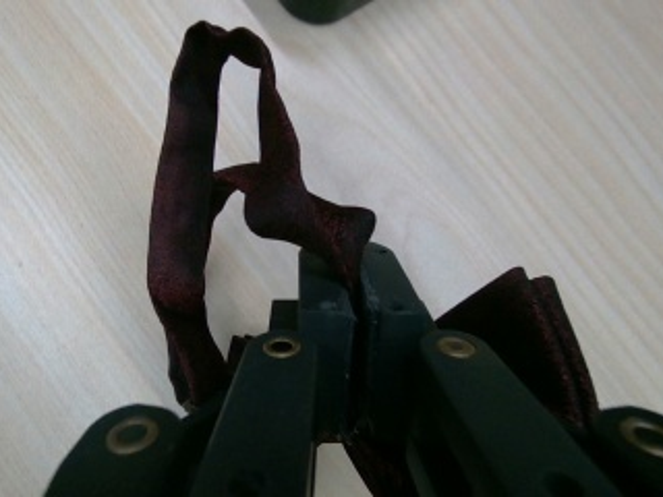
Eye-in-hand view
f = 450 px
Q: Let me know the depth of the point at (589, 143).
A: 0.217 meters.
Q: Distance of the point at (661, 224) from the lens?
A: 0.219 meters.
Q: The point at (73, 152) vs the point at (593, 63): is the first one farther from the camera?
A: Nope.
